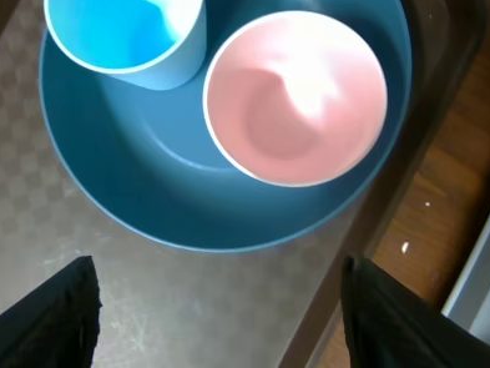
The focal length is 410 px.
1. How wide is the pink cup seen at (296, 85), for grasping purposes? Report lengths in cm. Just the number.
7.7
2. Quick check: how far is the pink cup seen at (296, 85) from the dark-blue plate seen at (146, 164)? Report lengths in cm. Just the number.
11.4
